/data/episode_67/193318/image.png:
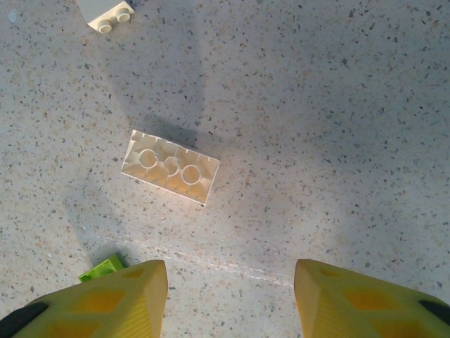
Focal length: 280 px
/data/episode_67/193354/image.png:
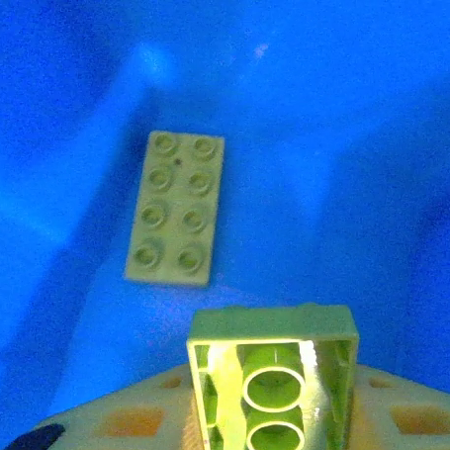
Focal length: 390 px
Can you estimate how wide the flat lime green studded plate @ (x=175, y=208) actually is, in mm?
Best guess: 32 millimeters.
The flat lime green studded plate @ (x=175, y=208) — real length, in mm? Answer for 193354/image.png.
It's 64 millimeters long.
